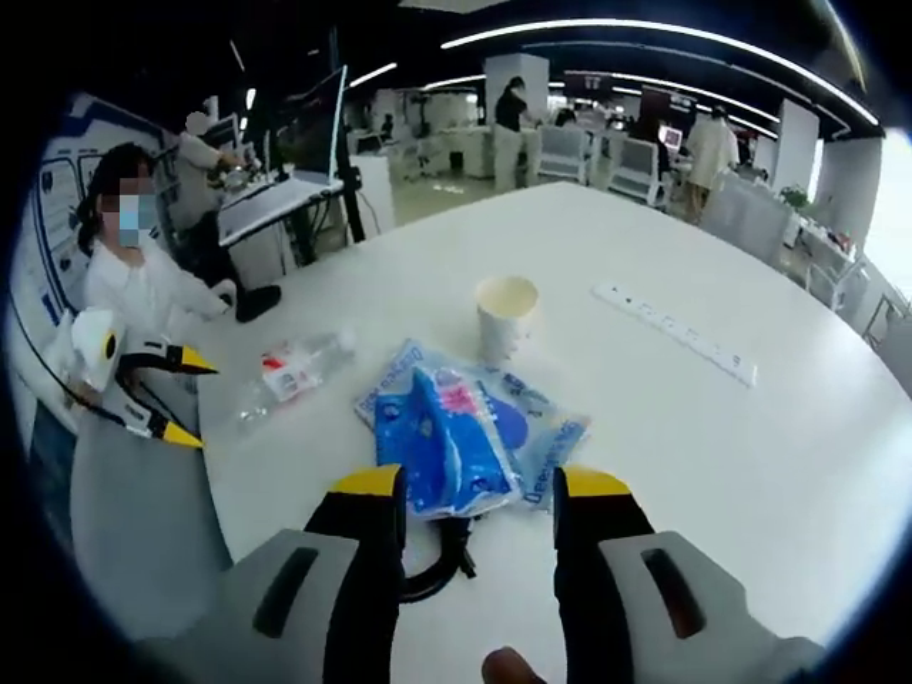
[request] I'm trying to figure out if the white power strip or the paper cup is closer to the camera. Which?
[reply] the paper cup
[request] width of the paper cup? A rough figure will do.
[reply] 54 mm
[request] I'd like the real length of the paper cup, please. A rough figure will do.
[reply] 90 mm
